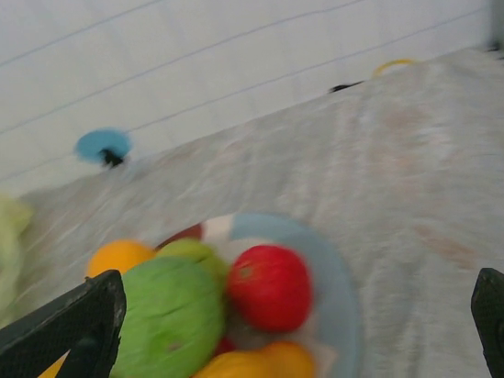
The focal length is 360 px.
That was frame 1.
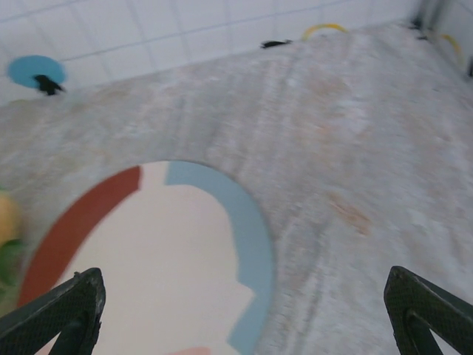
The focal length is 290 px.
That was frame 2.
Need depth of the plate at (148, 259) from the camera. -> Somewhere near 0.286 meters.
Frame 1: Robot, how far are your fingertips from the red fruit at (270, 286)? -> 0.157 meters in a straight line.
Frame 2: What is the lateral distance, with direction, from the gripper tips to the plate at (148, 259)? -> Best guess: 0.094 meters to the left.
